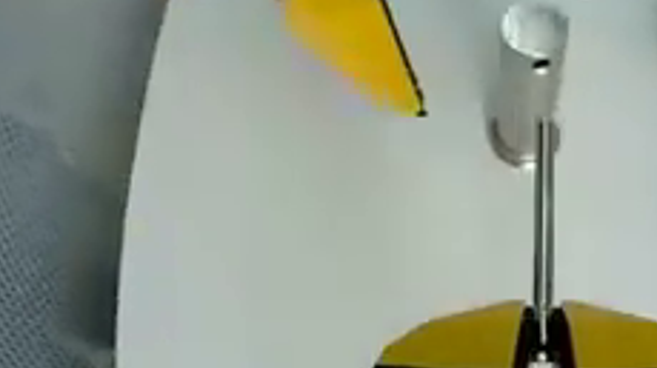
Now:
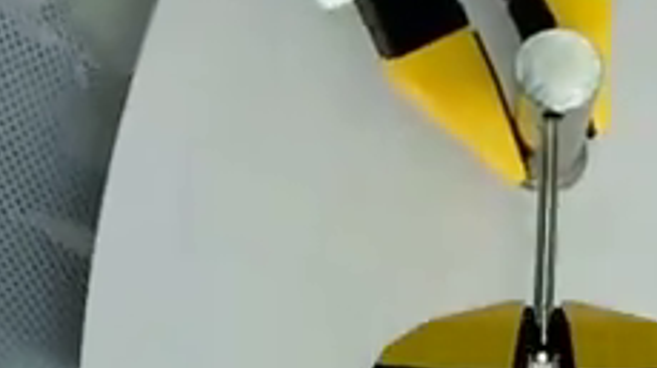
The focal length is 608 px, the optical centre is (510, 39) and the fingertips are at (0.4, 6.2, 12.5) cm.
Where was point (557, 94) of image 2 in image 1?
[541, 52]
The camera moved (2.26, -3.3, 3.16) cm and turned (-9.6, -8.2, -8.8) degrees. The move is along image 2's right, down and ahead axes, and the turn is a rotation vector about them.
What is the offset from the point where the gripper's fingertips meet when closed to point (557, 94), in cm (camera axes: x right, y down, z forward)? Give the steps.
Same point in image 1: (541, 52)
Lens distortion: small
Corrected for the turn = (541, 52) rotated by (9.6, 8.2, 8.8) degrees = (636, -39)
Disparity in y = -39 - 94 = -133 px
Pixels from centre = -39 - 39 = -78 px
Depth = (focal length * move down - pixels from centre * move ahead) / disparity = (608 * (-3.3) - (-78) * 3.16) / (-133) = (-2006.4 - (-246.48)) / (-133) = -1759.92 / (-133) = 13.2 cm
Right of the camera = (x - centre x) * depth / focal length = (557 - 510) * 13.2 / 608 = 1.0 cm
Down from the camera = (y - centre y) * depth / focal length = (94 - 39) * 13.2 / 608 = 1.2 cm
Offset = (right, down, depth) - fingertips = (1.0, 1.2, 13.2) - (0.4, 6.2, 12.5) = (0.6, -5.0, 0.7) cm
Between the fingers? no
